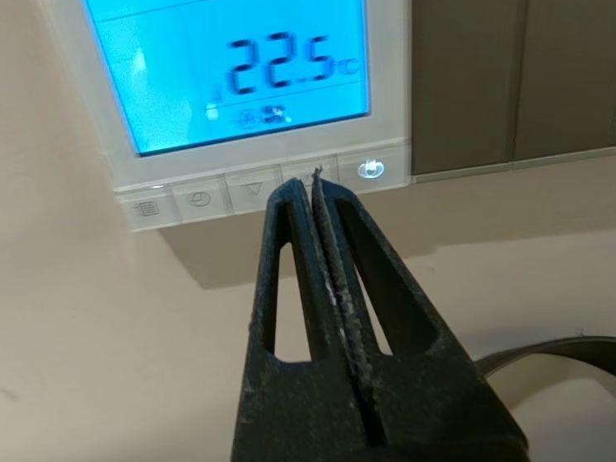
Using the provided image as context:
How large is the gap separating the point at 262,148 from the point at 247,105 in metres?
0.013

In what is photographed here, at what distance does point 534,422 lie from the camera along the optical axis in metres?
0.278

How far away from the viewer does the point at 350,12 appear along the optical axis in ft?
0.416

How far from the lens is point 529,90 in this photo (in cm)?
14.7

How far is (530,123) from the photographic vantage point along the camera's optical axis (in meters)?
0.152

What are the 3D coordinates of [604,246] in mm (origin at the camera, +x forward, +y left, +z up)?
(209, -108, -6)

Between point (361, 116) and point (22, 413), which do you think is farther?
point (22, 413)

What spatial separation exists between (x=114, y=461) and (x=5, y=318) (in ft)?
0.358

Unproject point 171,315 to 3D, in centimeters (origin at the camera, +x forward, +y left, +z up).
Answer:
(20.2, 5.3, -3.3)

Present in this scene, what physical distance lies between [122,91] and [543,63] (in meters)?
0.108

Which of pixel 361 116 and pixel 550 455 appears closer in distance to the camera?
pixel 361 116

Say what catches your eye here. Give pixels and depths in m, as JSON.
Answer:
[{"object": "buttons", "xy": [250, 190], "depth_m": 0.151}]

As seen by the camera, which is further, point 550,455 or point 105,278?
point 550,455

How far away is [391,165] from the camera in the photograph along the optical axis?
0.153 m

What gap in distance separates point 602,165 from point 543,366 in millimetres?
105

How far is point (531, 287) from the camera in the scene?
218 mm

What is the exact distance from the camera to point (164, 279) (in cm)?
19.0

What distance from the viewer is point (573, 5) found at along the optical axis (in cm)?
13.6
